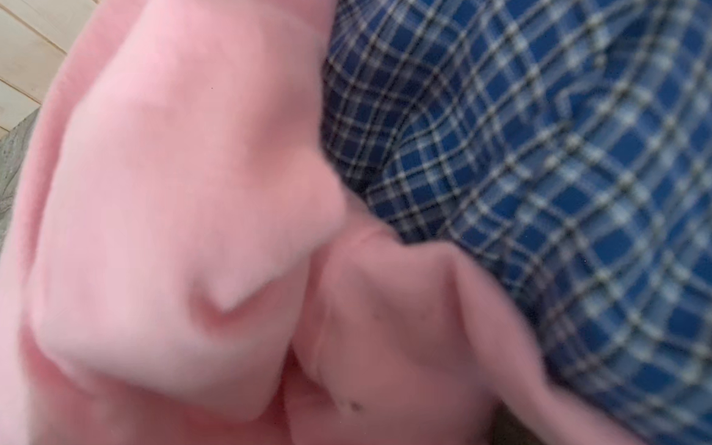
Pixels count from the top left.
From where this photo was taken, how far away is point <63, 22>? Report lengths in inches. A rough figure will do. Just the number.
13
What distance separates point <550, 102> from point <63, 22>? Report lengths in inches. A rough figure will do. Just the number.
17
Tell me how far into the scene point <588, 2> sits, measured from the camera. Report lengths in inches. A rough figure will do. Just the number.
3
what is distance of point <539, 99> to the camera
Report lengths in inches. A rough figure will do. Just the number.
3
